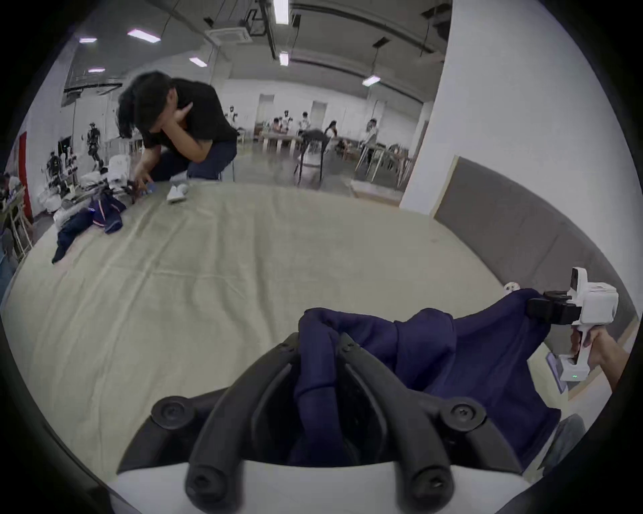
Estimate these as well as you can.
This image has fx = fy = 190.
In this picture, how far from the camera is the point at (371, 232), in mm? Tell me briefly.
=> The point at (371, 232) appears at a camera distance of 569 mm.
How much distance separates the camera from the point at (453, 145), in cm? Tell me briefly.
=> The camera is separated from the point at (453, 145) by 83.9 cm.
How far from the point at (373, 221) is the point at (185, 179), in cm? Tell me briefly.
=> The 3D distance between the point at (185, 179) and the point at (373, 221) comes to 81.7 cm.
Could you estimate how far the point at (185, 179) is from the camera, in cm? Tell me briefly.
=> From the lens, the point at (185, 179) is about 65.9 cm away.
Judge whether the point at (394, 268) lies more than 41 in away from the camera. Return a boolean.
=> false
